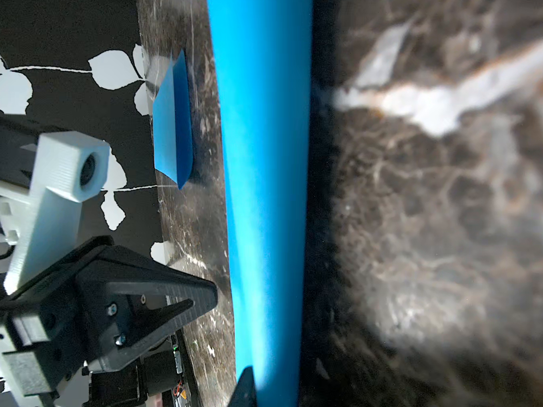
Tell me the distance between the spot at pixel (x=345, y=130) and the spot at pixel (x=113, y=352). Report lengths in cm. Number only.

18.4

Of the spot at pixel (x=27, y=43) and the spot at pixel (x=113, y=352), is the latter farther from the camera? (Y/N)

N

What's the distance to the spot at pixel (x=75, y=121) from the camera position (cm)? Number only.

59.3

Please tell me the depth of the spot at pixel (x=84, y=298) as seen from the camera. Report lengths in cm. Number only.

15.3

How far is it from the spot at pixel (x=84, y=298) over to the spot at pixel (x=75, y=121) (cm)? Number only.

58.1

